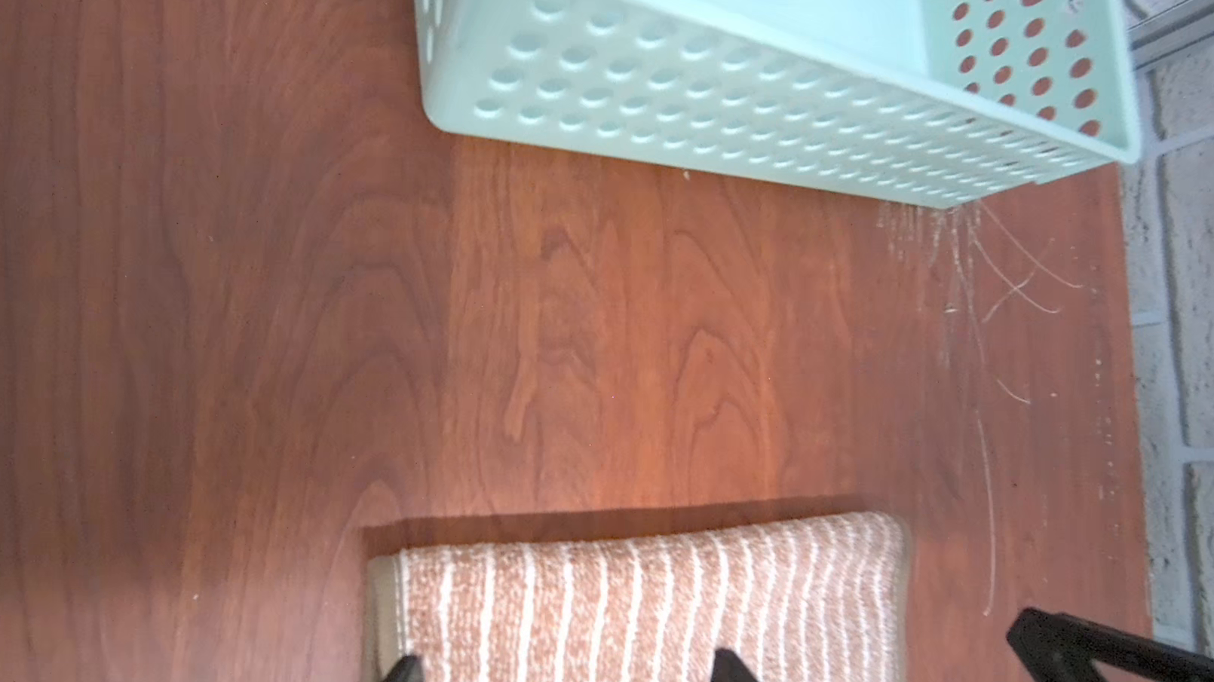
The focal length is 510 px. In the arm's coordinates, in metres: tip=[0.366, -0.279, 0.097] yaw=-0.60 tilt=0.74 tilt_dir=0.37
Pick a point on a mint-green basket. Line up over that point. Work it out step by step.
Mint-green basket: at (721, 110)
Spot straight below the gripper: (468, 578)
Gap right in the image ≈ 0.069 m
Gap up in the image ≈ 0.140 m
Image right, in the arm's axes = (cos(yaw), sin(yaw)) = (cos(-0.60), sin(-0.60)) = (0.825, -0.565)
Image up, in the arm's axes = (-sin(yaw), cos(yaw)) = (0.565, 0.825)
Move = gap right * image right + gap up * image up = 0.069 * (0.825, -0.565) + 0.140 * (0.565, 0.825) = (0.136, 0.077) m
Goal = tip + move = (0.366, -0.279) + (0.136, 0.077) = (0.502, -0.202) m
Length of the move = sqrt(0.136^2 + 0.077^2) = 0.156 m
Lined up already (within 0.02 m)? 0.156 >= 0.02, so no
